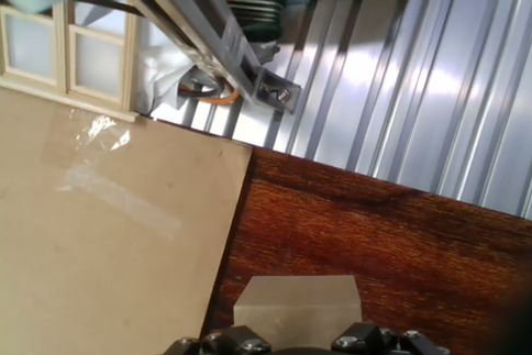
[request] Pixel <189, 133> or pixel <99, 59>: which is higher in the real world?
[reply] pixel <99, 59>
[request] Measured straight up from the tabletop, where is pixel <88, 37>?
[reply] 3.1 cm
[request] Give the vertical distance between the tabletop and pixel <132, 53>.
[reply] 4.0 cm
